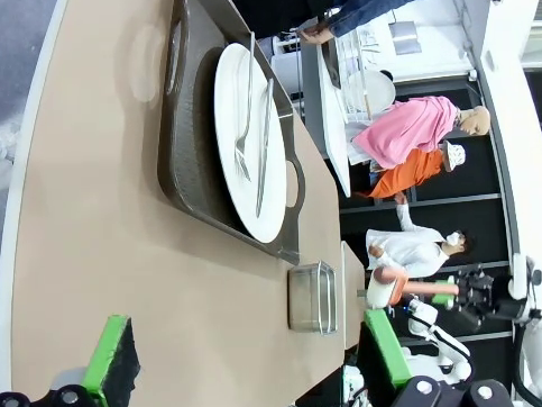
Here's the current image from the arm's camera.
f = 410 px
Q1. Estimate the camera's range to the plate located at (x=253, y=141). Tell me briefly.
A1. About 51.9 cm from the camera.

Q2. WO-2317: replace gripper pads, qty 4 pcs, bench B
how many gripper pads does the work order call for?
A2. 4 pcs

Q3. Is the gap between the camera and point (x=137, y=97) smaller than 20 cm?
A3. no

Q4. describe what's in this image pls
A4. A sideways view of a tan table with a dark tray holding a white plate, a fork and a knife, a clear container beside it, green-and-black gripper fingers at the edge, and people and robot arms in the background.

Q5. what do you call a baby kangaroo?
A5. a joey

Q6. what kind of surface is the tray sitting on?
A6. a plain tan tabletop

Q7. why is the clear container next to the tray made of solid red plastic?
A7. It isn't red, the container by the tray is see-through and colorless.

